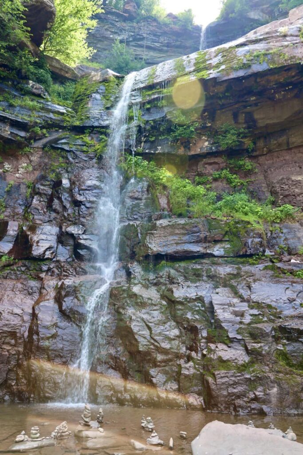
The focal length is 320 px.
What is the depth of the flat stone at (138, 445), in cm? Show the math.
Edges: (130, 441), (146, 448)
Physical span ≈ 26.3 cm
Span in the image = √((146 − 130)² + (448 − 441)²) = 17 px
Depth = focal length × physical span ÷ span in the image = 320 × 26.3 ÷ 17 = 495.1 cm
